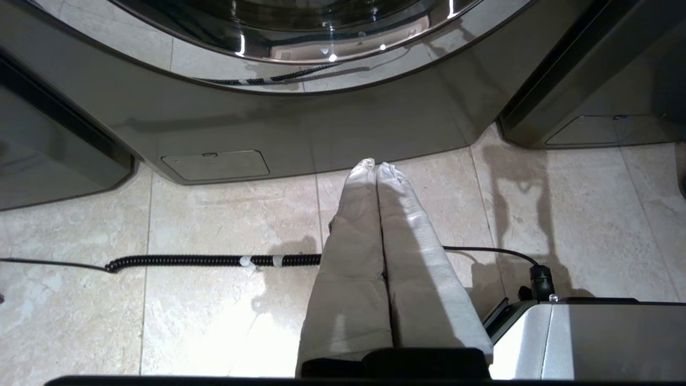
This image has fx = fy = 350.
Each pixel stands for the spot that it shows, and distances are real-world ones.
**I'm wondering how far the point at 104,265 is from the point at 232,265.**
24.3 cm.

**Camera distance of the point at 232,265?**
64.5 cm.

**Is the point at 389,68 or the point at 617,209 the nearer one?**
The point at 389,68.

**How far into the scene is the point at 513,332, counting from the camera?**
39.9 cm.

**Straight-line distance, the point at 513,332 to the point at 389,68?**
33.7 cm.

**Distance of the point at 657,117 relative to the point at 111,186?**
101.6 cm.

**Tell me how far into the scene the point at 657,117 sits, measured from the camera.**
62.5 cm.

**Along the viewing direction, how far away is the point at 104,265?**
65.2 cm.

